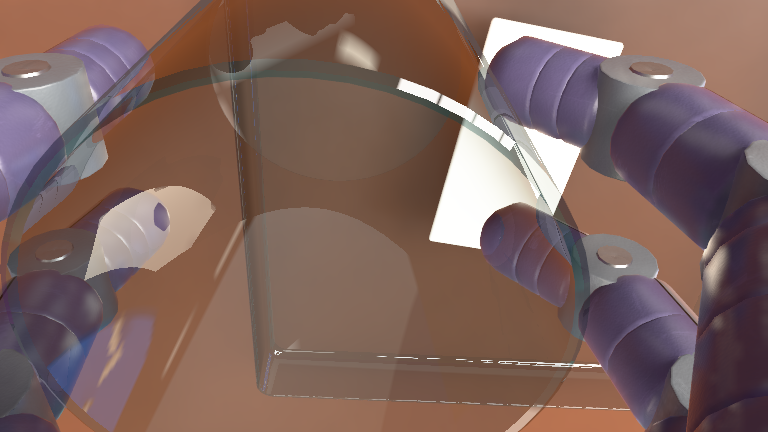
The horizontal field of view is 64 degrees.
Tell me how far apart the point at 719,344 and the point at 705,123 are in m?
0.047

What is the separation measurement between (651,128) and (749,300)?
0.047 m

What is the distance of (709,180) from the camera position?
9.2 centimetres

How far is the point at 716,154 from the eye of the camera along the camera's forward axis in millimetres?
93

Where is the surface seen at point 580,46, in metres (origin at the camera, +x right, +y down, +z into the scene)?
(0.100, -0.086, 0.311)

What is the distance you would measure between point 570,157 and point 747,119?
0.834 ft

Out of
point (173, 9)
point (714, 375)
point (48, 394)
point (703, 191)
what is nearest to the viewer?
point (714, 375)

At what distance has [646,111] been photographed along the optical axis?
10.7cm

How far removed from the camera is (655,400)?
0.114m

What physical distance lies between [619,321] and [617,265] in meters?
0.016

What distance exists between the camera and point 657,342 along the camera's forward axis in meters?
0.118

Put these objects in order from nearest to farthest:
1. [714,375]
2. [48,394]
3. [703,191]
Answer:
[714,375], [703,191], [48,394]

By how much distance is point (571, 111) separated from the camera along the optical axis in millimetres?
121

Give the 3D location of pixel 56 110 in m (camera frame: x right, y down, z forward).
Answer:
(-0.058, -0.019, 0.107)

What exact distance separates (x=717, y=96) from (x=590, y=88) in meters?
0.022

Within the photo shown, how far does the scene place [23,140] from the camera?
3.91 inches

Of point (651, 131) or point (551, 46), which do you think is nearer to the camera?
point (651, 131)

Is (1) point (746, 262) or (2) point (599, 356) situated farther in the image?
(2) point (599, 356)

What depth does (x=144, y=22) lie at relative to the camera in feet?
1.159

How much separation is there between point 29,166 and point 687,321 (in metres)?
0.125

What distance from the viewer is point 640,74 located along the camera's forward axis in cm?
11.4

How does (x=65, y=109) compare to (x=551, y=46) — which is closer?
(x=65, y=109)

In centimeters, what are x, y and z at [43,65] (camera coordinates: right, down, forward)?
(-6.2, -2.7, 11.1)
